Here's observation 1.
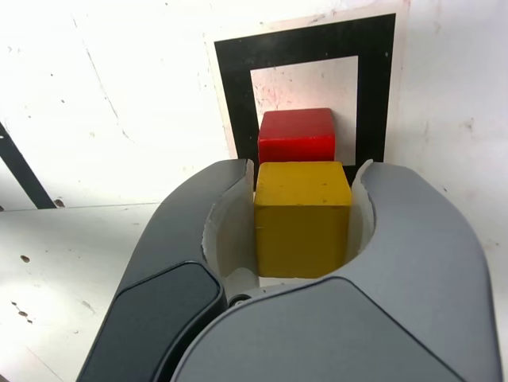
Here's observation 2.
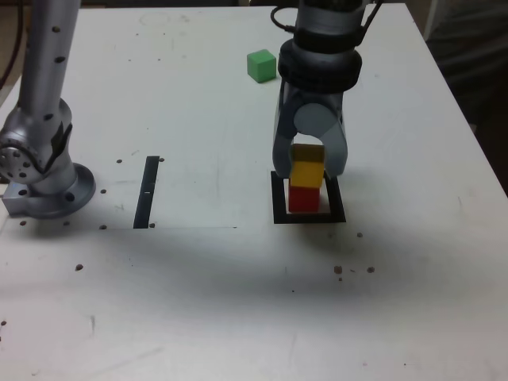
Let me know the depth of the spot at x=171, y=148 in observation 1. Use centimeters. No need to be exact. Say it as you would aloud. twenty-two centimetres
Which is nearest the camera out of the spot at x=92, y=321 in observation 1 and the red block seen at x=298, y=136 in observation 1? the red block seen at x=298, y=136 in observation 1
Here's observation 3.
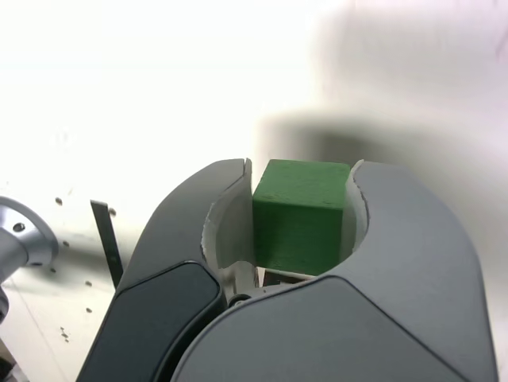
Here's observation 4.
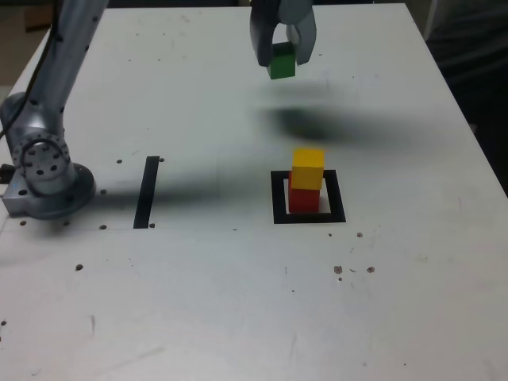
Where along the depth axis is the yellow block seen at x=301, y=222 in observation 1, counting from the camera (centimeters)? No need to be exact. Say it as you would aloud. twelve centimetres
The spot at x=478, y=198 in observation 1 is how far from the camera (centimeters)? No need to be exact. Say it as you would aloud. twenty-one centimetres
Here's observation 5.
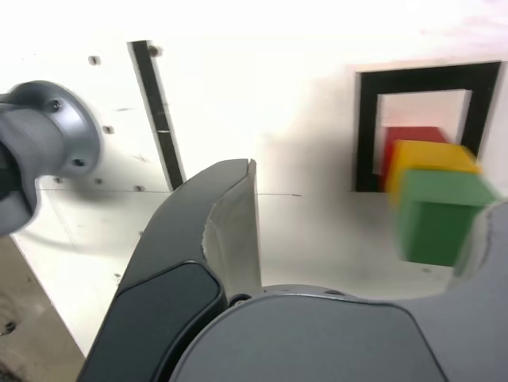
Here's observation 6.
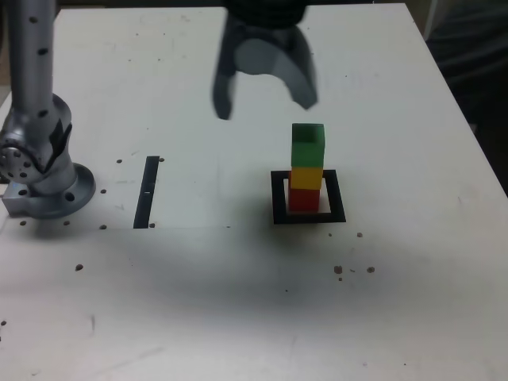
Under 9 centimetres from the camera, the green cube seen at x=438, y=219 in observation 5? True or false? false
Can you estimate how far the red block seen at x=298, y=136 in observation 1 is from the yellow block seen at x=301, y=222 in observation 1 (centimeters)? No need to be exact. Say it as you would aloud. six centimetres
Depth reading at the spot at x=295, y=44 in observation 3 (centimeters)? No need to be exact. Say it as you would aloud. twenty centimetres
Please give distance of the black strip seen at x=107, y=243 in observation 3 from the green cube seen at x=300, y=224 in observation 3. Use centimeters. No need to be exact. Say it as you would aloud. thirty centimetres
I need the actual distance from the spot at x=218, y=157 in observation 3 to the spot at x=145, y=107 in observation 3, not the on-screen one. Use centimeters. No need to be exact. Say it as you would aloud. seven centimetres
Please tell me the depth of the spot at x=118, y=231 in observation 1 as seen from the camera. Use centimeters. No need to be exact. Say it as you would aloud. twenty-eight centimetres
